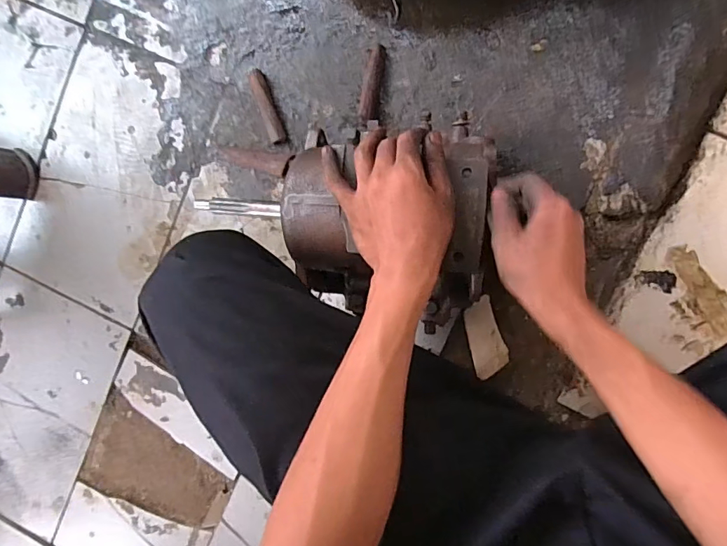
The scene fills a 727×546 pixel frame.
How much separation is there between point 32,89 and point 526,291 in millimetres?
813

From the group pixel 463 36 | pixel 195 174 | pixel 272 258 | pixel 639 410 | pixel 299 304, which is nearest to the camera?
pixel 639 410

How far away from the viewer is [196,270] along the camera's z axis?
379 mm

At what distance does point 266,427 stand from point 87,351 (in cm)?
53.8

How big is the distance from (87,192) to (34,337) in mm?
259

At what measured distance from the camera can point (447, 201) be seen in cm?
38.3

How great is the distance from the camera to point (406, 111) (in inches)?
24.31

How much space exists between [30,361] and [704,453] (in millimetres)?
909

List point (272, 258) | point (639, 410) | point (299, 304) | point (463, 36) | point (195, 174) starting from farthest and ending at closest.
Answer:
point (195, 174) > point (463, 36) > point (272, 258) > point (299, 304) > point (639, 410)

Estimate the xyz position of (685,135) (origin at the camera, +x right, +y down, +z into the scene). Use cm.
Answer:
(39.7, -16.9, 53.7)

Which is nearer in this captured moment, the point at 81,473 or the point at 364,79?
the point at 364,79

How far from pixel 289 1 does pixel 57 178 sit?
45.4 cm

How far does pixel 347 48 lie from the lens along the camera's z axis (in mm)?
629

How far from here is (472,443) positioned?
390 mm

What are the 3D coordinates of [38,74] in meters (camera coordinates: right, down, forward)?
(-0.510, -0.313, 0.729)

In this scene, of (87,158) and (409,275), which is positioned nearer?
(409,275)

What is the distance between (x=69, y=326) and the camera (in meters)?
0.740

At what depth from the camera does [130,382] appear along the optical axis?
723 mm

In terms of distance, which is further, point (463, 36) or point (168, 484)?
point (168, 484)

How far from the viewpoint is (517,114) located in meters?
0.586

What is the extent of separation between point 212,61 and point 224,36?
4.0cm

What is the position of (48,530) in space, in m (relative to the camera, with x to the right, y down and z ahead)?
(-0.519, 0.426, 0.766)

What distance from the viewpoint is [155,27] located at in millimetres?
688
